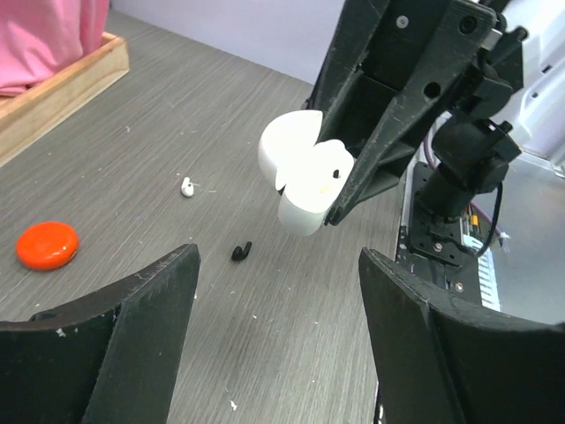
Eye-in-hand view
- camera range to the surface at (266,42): 71.0 cm.
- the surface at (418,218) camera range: 46.7 cm.
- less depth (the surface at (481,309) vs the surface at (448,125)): The surface at (481,309).
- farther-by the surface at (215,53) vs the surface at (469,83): 42.1 cm.
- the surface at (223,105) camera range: 56.9 cm.
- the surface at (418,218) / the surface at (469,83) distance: 22.6 cm.
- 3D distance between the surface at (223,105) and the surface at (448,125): 34.3 cm.
